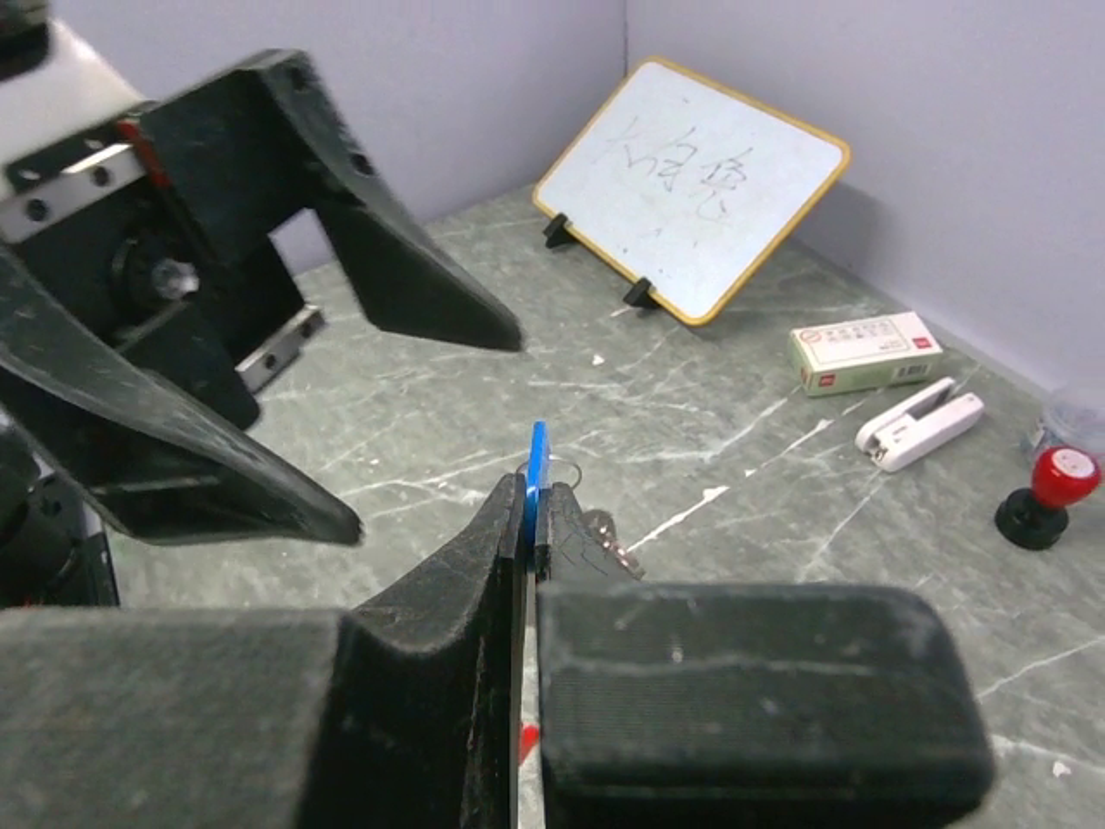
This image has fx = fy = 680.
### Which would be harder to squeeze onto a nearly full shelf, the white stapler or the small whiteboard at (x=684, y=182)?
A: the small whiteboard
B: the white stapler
A

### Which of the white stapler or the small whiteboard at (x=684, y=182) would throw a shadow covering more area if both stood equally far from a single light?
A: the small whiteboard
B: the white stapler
A

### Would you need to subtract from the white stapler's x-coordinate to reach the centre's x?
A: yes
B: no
A

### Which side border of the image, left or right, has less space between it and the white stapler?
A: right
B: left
A

